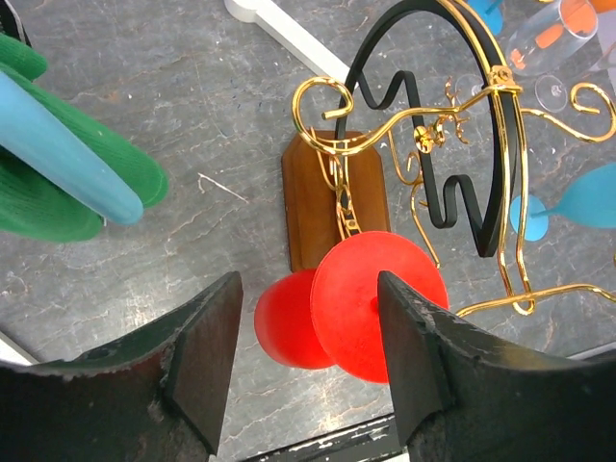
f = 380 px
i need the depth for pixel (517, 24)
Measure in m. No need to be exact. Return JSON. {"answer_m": 0.64}
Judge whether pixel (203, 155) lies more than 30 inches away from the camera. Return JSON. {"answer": false}
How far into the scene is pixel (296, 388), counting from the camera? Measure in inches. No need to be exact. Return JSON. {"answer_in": 17}
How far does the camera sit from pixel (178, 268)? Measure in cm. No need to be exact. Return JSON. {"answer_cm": 43}
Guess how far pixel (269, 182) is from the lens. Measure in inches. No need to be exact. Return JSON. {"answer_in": 19}
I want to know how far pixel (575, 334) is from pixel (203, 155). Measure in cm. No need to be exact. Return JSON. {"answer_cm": 60}
